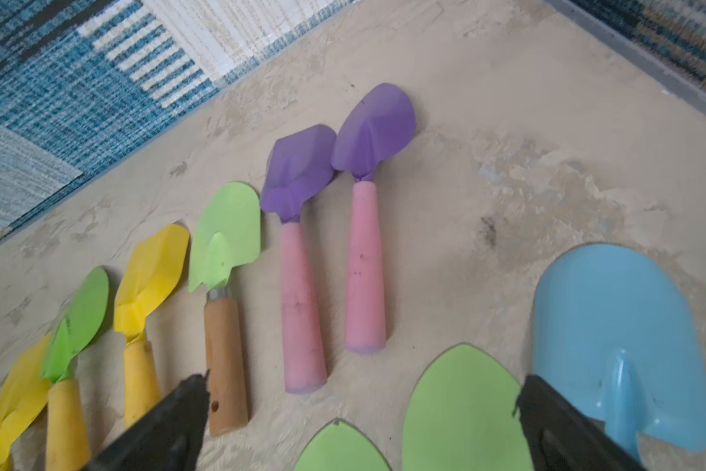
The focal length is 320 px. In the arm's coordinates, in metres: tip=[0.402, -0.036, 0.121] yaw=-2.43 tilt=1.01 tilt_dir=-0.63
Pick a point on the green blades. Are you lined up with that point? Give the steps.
Green blades: at (461, 417)
Going straight down, the gripper lands at: (427, 404)
Error right in the image ~ 0.017 m
Error up in the image ~ -0.006 m
Image right, in the arm's axes = (cos(yaw), sin(yaw)) = (cos(-2.43), sin(-2.43)) = (-0.757, -0.653)
Image up, in the arm's axes = (-sin(yaw), cos(yaw)) = (0.653, -0.757)
Move = error right * image right + error up * image up = 0.017 * (-0.757, -0.653) + (-0.006) * (0.653, -0.757) = (-0.017, -0.007) m
Target = tip + move = (0.402, -0.036) + (-0.017, -0.007) = (0.385, -0.043) m
Length of the move = sqrt((-0.017)**2 + (-0.007)**2) = 0.018 m
Lined up (within 0.02 m)? 0.018 < 0.02, so yes
